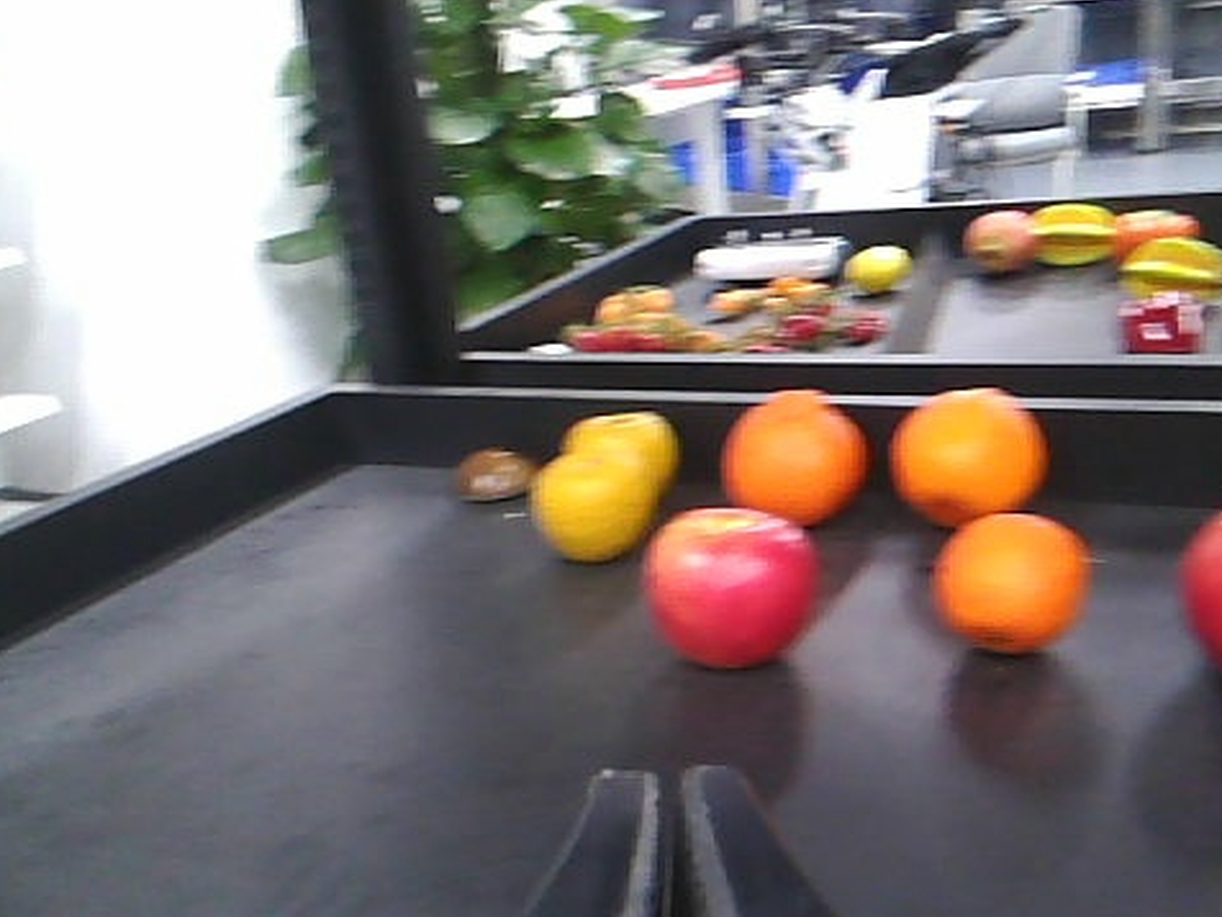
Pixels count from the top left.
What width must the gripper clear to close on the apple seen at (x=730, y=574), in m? 0.09
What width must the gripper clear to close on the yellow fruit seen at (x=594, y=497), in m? 0.08
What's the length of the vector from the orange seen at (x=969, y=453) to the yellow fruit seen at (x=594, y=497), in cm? 25
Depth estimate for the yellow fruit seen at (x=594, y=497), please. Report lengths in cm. 86
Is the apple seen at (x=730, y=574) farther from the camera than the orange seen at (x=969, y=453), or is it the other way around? orange
